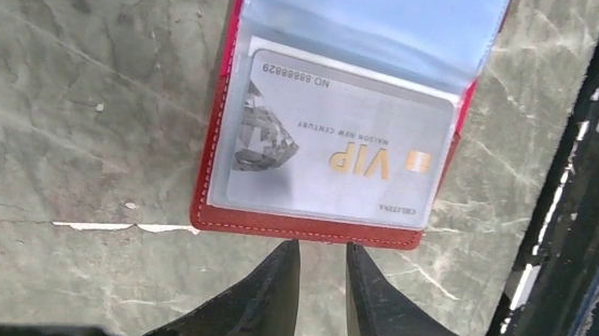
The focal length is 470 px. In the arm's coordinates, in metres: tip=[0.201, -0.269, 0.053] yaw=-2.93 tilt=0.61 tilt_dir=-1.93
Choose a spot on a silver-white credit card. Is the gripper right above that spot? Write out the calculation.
Silver-white credit card: at (344, 135)
Spot straight below the gripper: (294, 211)
Offset right in the image ≈ 0.021 m
Offset up in the image ≈ 0.027 m
Image right, in the arm's axes = (cos(yaw), sin(yaw)) = (cos(-2.93), sin(-2.93)) = (-0.978, -0.210)
Image up, in the arm's axes = (-sin(yaw), cos(yaw)) = (0.210, -0.978)
Move = offset right * image right + offset up * image up = 0.021 * (-0.978, -0.210) + 0.027 * (0.210, -0.978) = (-0.015, -0.031) m
Target = tip + move = (0.201, -0.269) + (-0.015, -0.031) = (0.186, -0.300) m
Length of the move = sqrt((-0.015)^2 + (-0.031)^2) = 0.034 m
Lined up (within 0.02 m)? 0.034 >= 0.02, so no
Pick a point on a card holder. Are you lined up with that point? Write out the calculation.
Card holder: at (350, 68)
Spot straight below the gripper: (294, 211)
Offset right in the image ≈ 0.024 m
Offset up in the image ≈ 0.052 m
Image right, in the arm's axes = (cos(yaw), sin(yaw)) = (cos(-2.93), sin(-2.93)) = (-0.978, -0.210)
Image up, in the arm's axes = (-sin(yaw), cos(yaw)) = (0.210, -0.978)
Move = offset right * image right + offset up * image up = 0.024 * (-0.978, -0.210) + 0.052 * (0.210, -0.978) = (-0.013, -0.056) m
Target = tip + move = (0.201, -0.269) + (-0.013, -0.056) = (0.188, -0.325) m
Length of the move = sqrt((-0.013)^2 + (-0.056)^2) = 0.057 m
Lined up (within 0.02 m)? 0.057 >= 0.02, so no
